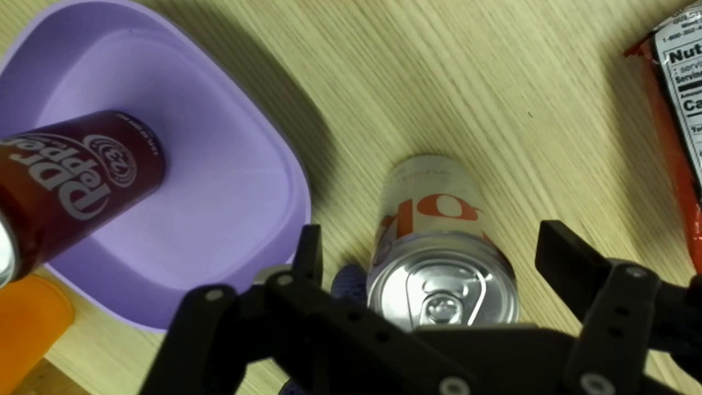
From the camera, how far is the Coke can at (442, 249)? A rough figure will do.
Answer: 6 inches.
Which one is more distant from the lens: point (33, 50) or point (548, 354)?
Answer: Point (33, 50).
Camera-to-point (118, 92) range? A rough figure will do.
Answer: 9 inches.
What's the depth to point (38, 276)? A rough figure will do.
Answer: 12 inches.
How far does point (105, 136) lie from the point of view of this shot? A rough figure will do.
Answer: 8 inches.
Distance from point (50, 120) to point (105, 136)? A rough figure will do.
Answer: 3 inches.
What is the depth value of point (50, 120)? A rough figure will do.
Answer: 10 inches.
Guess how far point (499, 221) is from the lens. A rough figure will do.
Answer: 9 inches.
